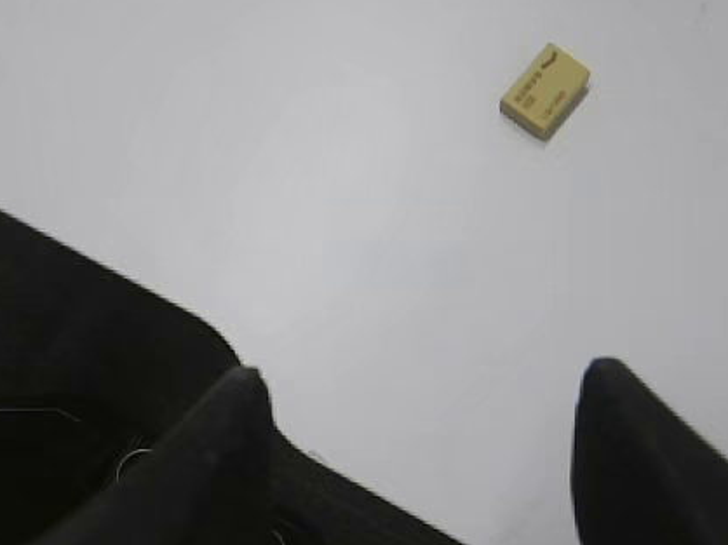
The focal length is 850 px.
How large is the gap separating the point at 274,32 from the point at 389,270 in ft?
0.365

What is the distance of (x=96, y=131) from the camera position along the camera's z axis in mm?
344

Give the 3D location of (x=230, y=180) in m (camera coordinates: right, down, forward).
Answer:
(-0.051, -0.036, 0.334)

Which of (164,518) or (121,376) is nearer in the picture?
(164,518)

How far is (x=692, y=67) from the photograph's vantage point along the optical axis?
334 mm

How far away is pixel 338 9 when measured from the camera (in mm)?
351

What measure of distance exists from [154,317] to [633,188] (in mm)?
793

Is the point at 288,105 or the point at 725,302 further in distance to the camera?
the point at 288,105

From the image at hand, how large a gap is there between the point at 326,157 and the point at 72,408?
0.705 m

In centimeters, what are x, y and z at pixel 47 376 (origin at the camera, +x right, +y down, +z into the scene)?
(-36.1, 11.9, 102.7)

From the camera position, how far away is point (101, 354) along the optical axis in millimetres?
1027

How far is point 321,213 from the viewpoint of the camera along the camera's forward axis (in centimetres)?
32.8

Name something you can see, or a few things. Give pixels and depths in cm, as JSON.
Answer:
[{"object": "eraser", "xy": [547, 93], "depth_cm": 32.3}]

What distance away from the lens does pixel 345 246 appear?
0.324 m

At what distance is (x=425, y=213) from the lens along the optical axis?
0.325m

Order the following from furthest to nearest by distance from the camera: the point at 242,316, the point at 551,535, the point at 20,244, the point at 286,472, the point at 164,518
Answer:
the point at 20,244 → the point at 286,472 → the point at 242,316 → the point at 551,535 → the point at 164,518

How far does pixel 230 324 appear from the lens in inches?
12.60

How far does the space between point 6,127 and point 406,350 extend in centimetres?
17.9
